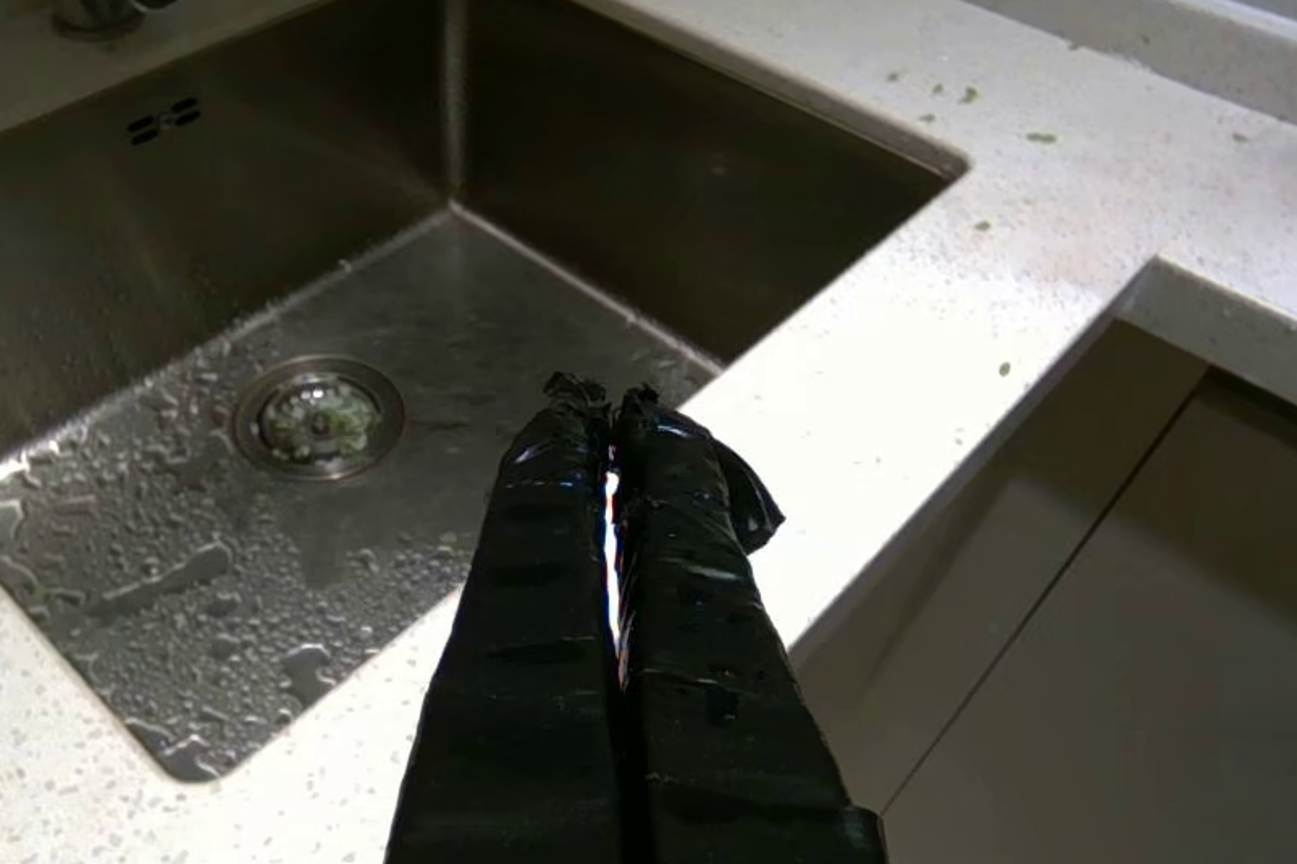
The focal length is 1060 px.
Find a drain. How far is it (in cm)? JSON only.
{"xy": [320, 409], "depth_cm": 71.9}
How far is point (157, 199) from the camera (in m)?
0.65
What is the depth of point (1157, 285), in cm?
51.3
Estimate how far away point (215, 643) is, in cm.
60.1
